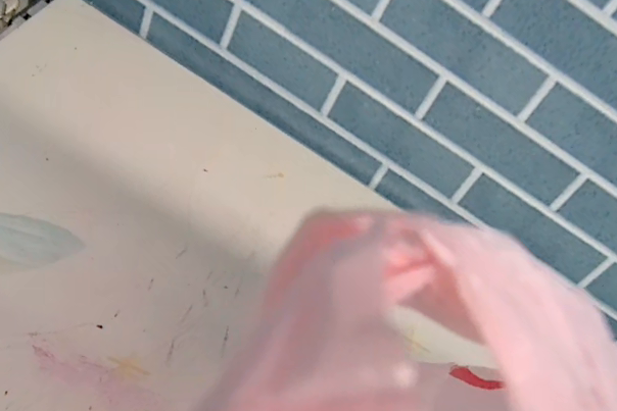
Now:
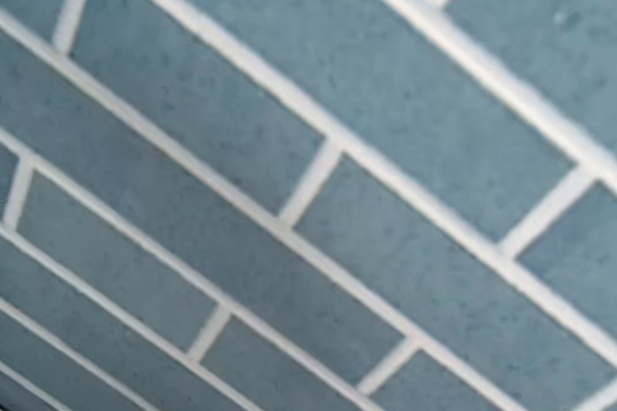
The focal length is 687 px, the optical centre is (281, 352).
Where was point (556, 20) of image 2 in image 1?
out of view
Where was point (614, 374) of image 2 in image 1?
out of view
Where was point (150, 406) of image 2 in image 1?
[342, 69]
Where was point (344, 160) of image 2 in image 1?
out of view
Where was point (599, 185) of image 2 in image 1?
out of view
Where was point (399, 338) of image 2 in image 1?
out of view
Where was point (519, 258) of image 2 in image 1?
out of view
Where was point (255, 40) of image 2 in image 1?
out of view
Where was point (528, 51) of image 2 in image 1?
out of view
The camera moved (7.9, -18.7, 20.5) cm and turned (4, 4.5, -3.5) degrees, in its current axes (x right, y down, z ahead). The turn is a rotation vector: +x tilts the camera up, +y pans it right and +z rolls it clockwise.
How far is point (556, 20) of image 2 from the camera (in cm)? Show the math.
Same point in image 1: out of view, so can't triangulate
Depth ≈ 17.8 cm
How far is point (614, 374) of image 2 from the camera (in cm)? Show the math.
Same point in image 1: out of view, so can't triangulate
Depth ≈ 23.7 cm
